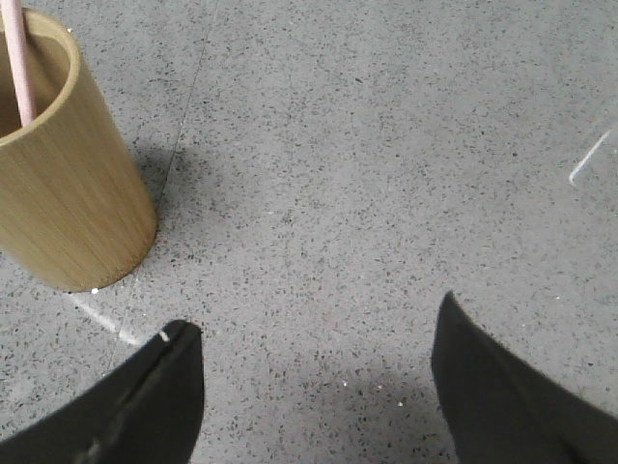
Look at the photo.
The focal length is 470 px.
### For the surface at (416,297) and the surface at (524,69), which is farther from the camera? Return JSON.
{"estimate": "surface at (524,69)"}

### I want to know how far the surface at (458,14) is from the camera. Measure in inches. Return JSON.
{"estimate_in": 16.0}

### Depth reading at the surface at (77,329) in inches? Return JSON.
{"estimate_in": 10.6}

### How far back from the lens is the surface at (511,384) in inches? Return JSON.
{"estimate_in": 3.2}

### Estimate how far from the lens the surface at (302,60) is. Measure in inches. Return JSON.
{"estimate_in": 14.8}

### Depth to the surface at (14,35), please. Measure in inches. Return JSON.
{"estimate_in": 7.9}

